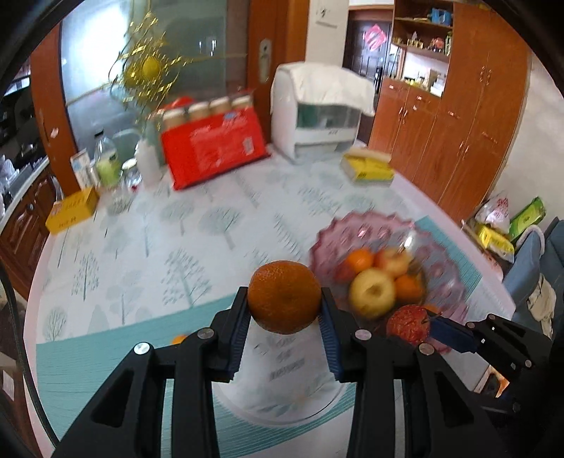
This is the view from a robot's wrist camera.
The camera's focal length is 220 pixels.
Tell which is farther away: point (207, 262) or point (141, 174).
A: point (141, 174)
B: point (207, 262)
A
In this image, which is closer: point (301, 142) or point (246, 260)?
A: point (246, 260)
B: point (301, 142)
A
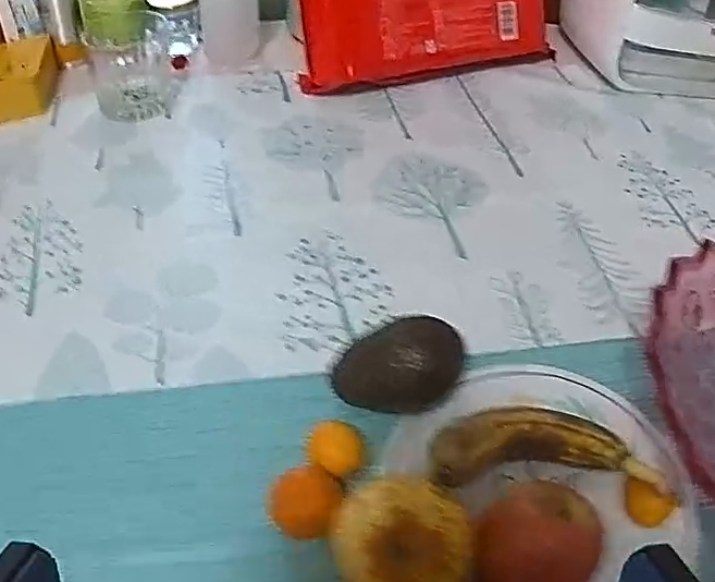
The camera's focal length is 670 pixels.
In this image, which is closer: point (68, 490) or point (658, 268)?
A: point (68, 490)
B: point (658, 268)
A
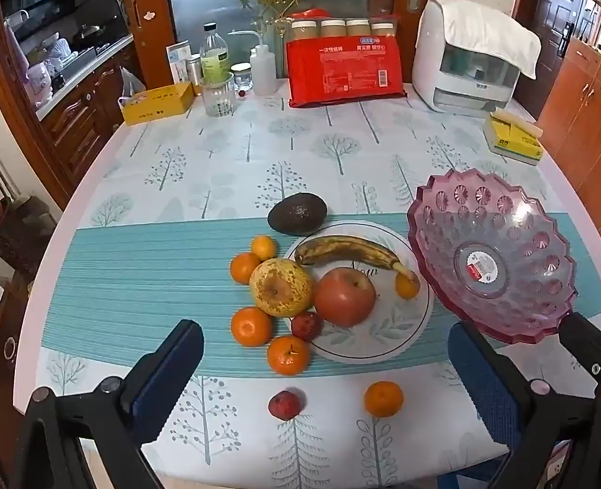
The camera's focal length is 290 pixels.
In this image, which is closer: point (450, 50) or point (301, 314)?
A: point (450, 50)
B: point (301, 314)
B
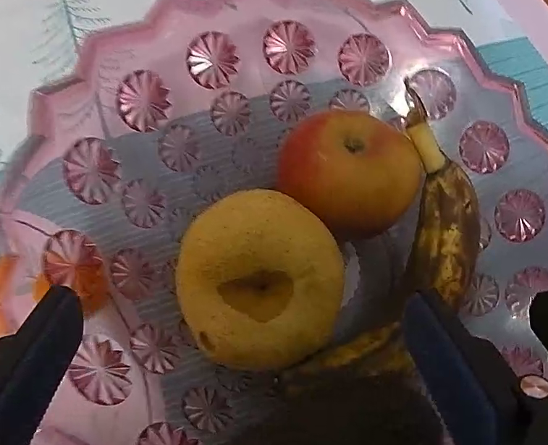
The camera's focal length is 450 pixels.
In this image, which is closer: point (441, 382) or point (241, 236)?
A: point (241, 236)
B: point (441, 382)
B
